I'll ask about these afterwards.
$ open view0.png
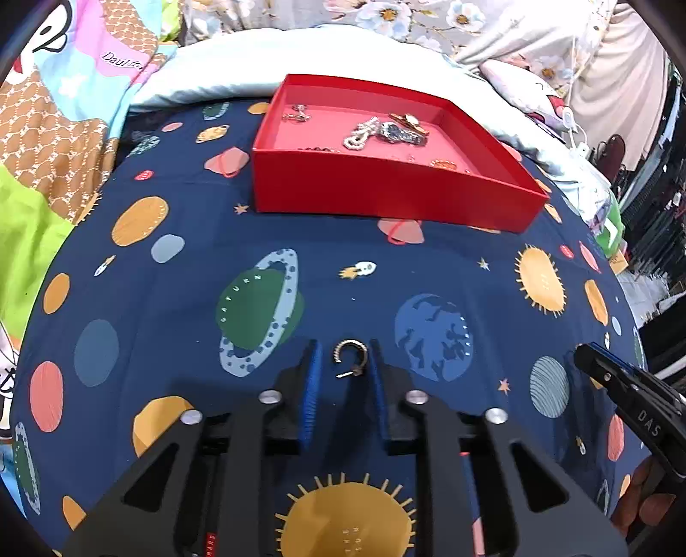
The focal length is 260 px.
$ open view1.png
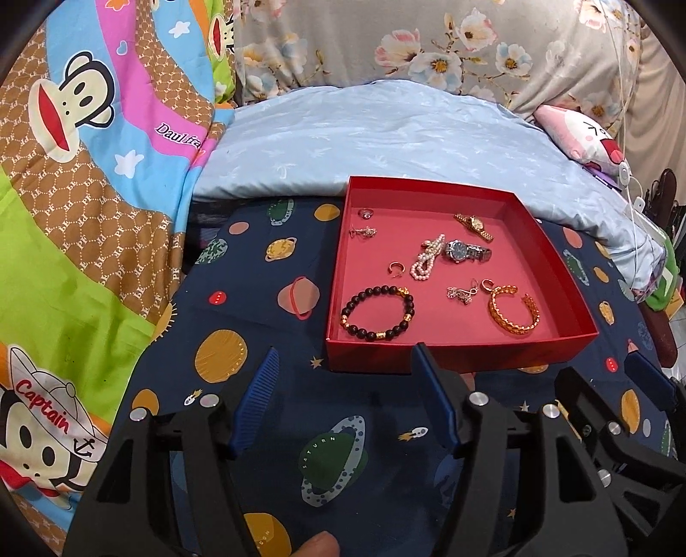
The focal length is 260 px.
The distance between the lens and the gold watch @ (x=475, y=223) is 31.2 cm.
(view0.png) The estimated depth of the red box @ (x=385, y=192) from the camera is 16.6 cm.
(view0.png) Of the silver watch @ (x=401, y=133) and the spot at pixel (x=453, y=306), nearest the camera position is the spot at pixel (x=453, y=306).
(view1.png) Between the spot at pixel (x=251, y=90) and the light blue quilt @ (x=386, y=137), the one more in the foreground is the light blue quilt @ (x=386, y=137).
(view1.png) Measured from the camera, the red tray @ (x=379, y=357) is 17.3 cm away.
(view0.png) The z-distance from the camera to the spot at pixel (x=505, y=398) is 12.5 cm.
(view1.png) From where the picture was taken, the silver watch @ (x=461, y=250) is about 27.6 cm away.
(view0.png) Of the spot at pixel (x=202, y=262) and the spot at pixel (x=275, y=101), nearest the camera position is the spot at pixel (x=202, y=262).
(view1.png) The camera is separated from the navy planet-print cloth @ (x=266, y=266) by 28.5 cm.
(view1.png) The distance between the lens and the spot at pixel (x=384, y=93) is 79.8 cm.
